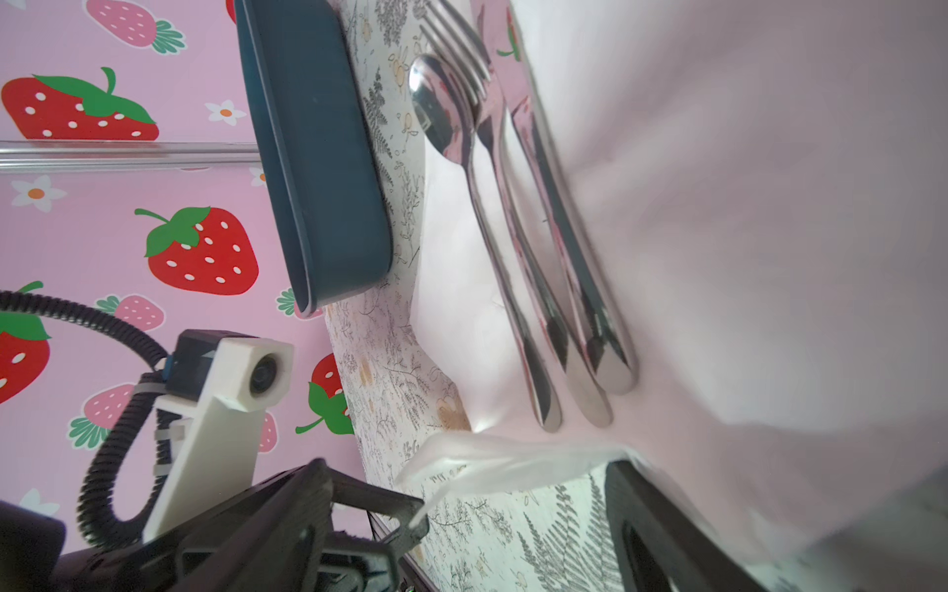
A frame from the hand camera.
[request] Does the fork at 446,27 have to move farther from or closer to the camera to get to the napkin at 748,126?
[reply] Closer
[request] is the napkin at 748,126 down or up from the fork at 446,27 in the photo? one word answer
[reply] Down
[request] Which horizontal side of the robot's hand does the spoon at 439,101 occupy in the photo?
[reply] Left
